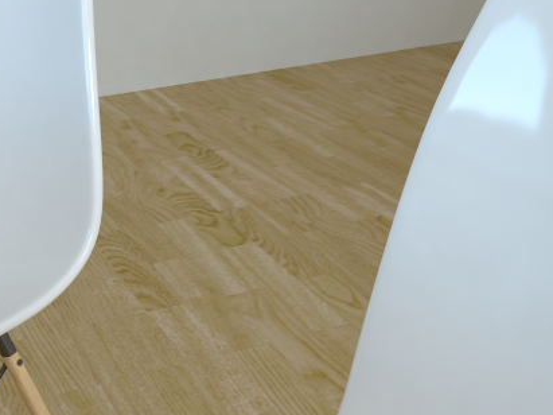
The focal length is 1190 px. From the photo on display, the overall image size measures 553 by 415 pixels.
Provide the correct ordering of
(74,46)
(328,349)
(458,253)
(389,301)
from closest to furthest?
(458,253), (389,301), (74,46), (328,349)

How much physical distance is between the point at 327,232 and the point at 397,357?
184 centimetres

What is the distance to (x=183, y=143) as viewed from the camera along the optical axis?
3305 millimetres

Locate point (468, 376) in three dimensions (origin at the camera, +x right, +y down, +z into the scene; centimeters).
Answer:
(11, 10, 71)

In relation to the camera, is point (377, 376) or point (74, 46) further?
point (74, 46)

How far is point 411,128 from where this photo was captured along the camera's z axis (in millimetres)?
3308

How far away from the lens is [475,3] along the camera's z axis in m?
4.32

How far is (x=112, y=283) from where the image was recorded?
7.90 ft

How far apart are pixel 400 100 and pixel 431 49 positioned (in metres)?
0.71

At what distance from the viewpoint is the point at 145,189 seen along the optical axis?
295cm

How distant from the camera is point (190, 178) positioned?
301 centimetres

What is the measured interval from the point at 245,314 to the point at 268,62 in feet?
6.42

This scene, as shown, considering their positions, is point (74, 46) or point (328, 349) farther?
point (328, 349)

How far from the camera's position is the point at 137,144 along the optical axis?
131 inches

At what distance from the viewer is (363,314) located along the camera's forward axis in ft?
7.24

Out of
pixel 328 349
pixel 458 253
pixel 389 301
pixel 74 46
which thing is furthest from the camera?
pixel 328 349

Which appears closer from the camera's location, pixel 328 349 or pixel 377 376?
pixel 377 376

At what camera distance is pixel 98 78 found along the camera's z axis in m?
3.85

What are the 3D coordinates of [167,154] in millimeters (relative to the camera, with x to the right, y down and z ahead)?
(-294, -144, 3217)

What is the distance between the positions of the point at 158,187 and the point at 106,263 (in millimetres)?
477

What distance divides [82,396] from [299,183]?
1072mm

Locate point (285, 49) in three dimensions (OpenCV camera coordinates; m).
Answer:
(0.03, -0.54, 4.08)

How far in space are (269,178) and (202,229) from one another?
0.36 meters
